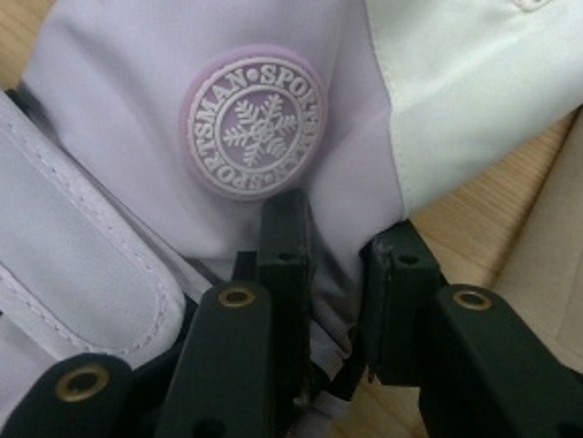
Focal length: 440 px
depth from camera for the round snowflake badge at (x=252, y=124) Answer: 8.1 cm
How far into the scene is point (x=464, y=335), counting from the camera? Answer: 6.1 cm
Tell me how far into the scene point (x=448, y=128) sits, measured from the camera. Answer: 8.1 cm
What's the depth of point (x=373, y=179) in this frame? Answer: 8.5 cm
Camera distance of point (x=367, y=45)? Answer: 8.0 cm
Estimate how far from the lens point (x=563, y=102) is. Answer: 8.2 cm
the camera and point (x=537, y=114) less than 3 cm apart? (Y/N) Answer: N
